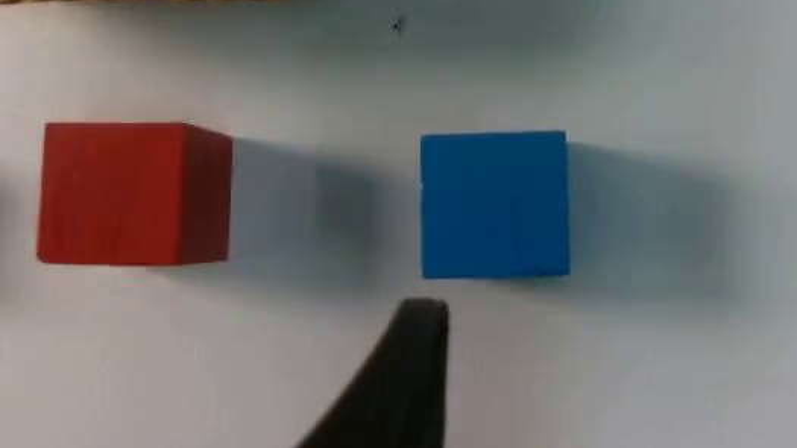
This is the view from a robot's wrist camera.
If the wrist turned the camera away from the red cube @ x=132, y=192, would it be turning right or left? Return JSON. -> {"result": "right"}
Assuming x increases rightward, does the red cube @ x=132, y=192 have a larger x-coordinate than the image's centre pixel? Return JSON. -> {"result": "no"}
